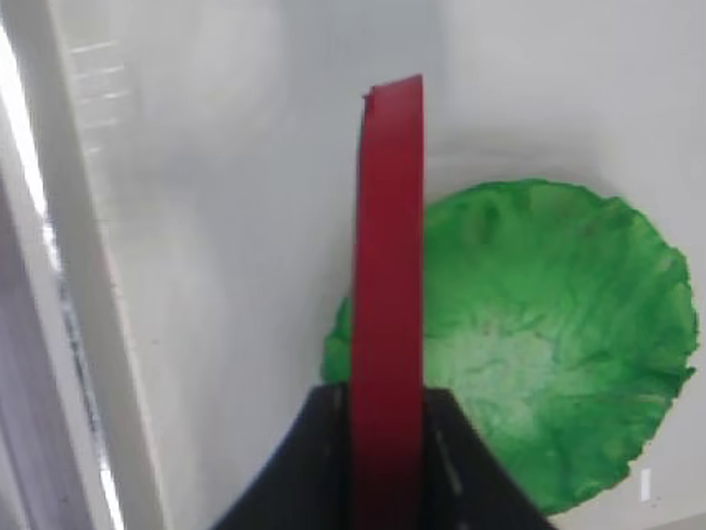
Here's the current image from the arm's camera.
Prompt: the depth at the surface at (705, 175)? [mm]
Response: 267

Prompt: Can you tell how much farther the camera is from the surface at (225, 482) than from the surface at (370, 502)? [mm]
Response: 176

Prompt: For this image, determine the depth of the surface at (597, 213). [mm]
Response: 240

